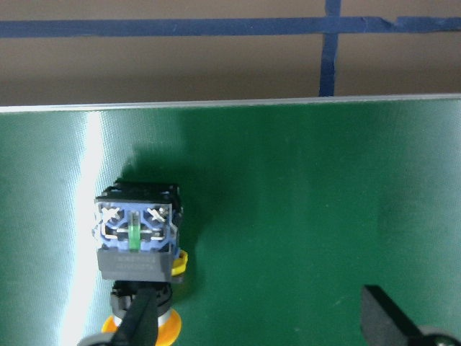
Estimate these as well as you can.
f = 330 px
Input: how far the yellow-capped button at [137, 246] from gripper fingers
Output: Distance is 6.1cm.
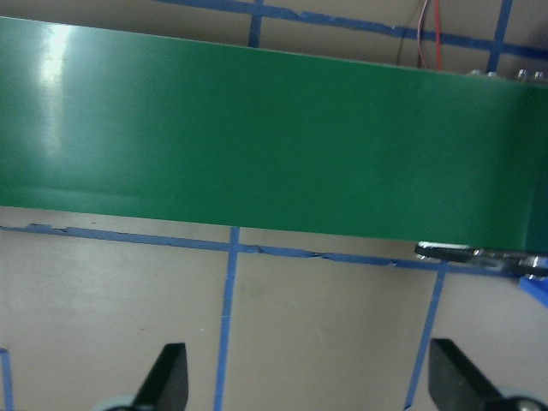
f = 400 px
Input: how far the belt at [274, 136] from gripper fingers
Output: Distance is 20.8cm.
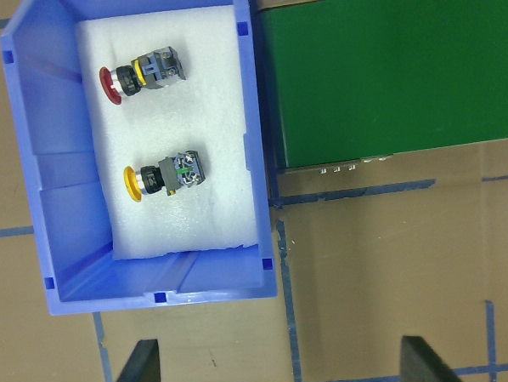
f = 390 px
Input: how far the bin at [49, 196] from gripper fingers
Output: Distance is 27.4cm.
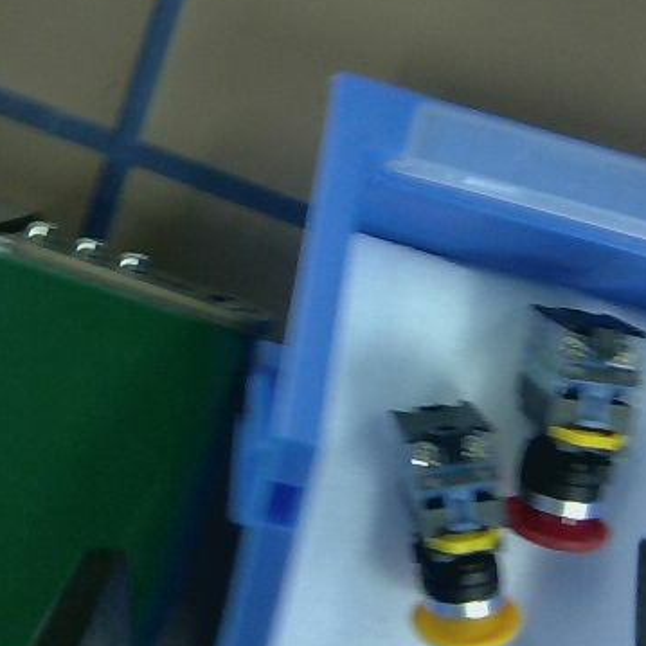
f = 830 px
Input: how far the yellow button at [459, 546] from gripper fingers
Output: Distance is 12.1cm.
